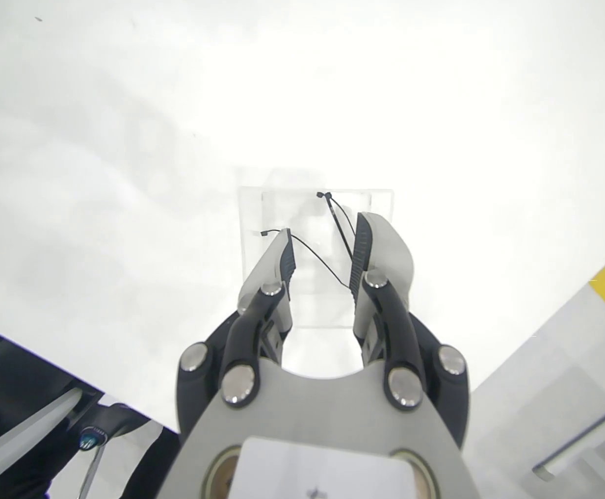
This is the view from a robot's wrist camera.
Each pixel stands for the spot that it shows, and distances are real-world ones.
- dist the spot at column 562, row 141 to the spot at column 358, row 122: 15.8 cm
- the spot at column 348, row 249/the spot at column 157, row 469 farther from lens: the spot at column 157, row 469
- the spot at column 80, row 275 camera distance: 19.7 cm
- farther target (the spot at column 486, row 395, the spot at column 466, row 134): the spot at column 486, row 395
- the spot at column 486, row 395 distance from the spot at column 348, row 249: 134.6 cm
- the spot at column 562, row 141 depth (from camera): 14.1 cm
- the spot at column 358, row 122 observed depth: 14.9 cm
